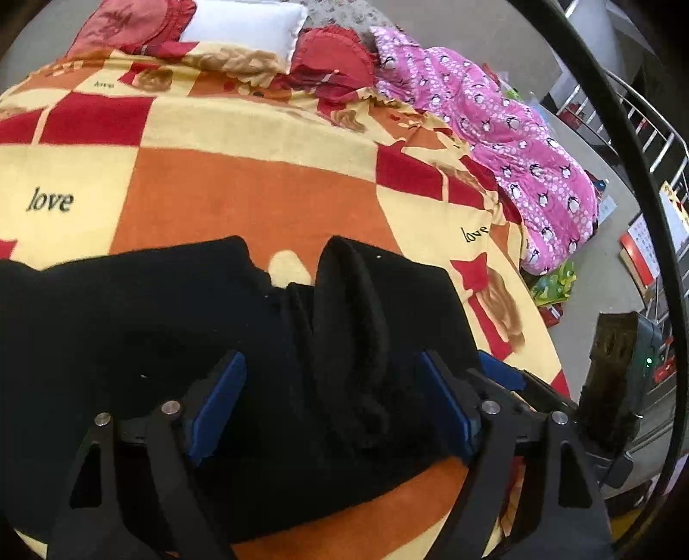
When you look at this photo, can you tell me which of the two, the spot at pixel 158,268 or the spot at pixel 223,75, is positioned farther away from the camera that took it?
spot at pixel 223,75
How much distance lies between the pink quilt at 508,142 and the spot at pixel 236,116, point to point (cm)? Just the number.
94.7
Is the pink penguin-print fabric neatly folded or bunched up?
The pink penguin-print fabric is bunched up.
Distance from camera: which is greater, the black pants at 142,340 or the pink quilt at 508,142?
pink quilt
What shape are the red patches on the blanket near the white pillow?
The red patches are roughly four-sided, like squares or rectangles.
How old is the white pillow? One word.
Unknown
